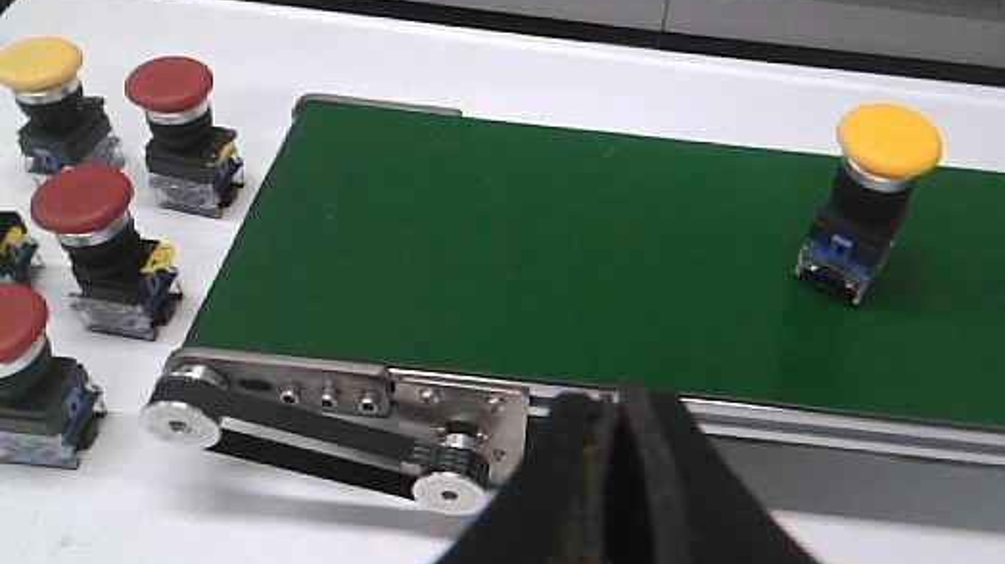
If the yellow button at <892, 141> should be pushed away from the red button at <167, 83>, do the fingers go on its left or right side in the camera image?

left

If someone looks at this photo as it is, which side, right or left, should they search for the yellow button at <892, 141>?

right

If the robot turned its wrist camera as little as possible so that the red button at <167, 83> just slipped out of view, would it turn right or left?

right

